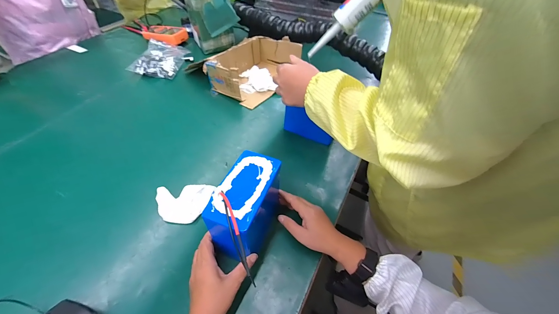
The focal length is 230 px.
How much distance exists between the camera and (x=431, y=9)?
19.8 centimetres

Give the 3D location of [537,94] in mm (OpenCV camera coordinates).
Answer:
(221, -53, 201)

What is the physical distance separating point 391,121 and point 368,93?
73 millimetres

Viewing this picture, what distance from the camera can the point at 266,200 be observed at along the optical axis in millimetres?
455

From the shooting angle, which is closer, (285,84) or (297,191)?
(285,84)

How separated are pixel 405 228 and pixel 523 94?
0.465m

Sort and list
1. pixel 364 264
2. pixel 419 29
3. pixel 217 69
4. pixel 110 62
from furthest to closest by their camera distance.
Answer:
pixel 110 62
pixel 217 69
pixel 364 264
pixel 419 29

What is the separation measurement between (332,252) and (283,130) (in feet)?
1.176

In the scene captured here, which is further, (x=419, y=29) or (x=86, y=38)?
(x=86, y=38)

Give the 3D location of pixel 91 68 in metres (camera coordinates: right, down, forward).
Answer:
(-0.742, -0.348, 0.925)

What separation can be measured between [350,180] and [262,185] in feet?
0.887

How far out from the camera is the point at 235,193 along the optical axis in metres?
0.359

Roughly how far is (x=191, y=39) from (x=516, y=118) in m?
1.114

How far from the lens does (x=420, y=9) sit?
20.4cm

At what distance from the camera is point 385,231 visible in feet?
2.247

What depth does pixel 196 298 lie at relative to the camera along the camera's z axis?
0.344m

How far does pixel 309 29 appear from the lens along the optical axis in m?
0.820

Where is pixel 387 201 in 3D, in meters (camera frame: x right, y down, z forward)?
(0.255, 0.106, 0.555)

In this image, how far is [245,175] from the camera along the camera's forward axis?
15.08 inches

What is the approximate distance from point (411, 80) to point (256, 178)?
24.7cm

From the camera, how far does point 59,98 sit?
840 mm

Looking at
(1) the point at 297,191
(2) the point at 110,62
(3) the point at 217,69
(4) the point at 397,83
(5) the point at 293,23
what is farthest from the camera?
(2) the point at 110,62
